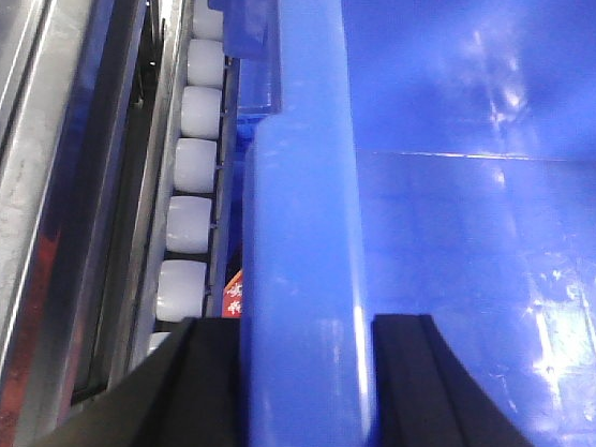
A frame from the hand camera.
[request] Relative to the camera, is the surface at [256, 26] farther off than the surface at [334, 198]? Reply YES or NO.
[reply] YES.
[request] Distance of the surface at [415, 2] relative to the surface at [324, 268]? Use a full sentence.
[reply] A string stretched from the surface at [324, 268] to the surface at [415, 2] would measure 17.1 centimetres.
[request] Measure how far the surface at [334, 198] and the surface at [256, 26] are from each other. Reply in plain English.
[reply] Straight-line distance, the surface at [334, 198] to the surface at [256, 26]: 12.5 centimetres.
